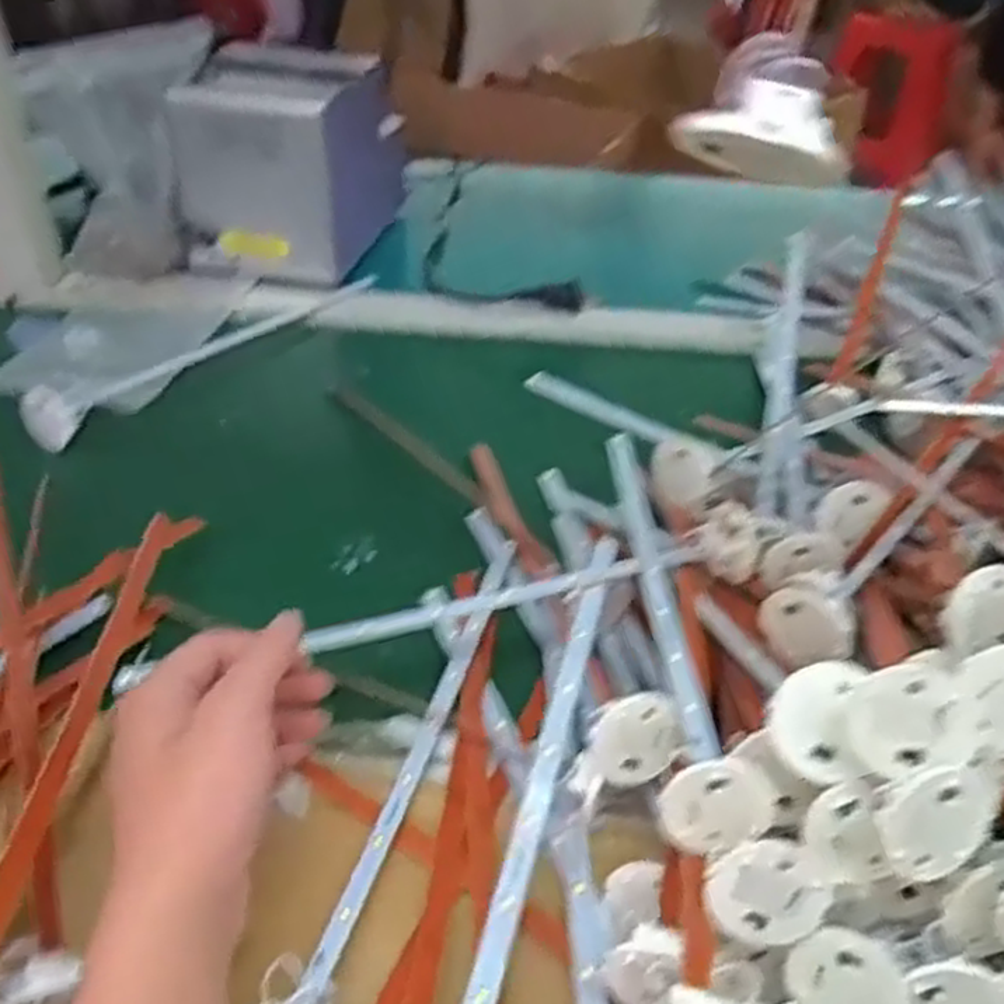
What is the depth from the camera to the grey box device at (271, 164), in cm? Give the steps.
Edge pixels: (284, 46), (284, 282)
Physical size across the view ≈ 19.6 cm
Size in pixels = 282 - 46 = 236 px
Focal length ≈ 990 px
Distance from the camera = focal length * physical size / size in pixels = 990 * 19.6 / 236 = 82.2 cm
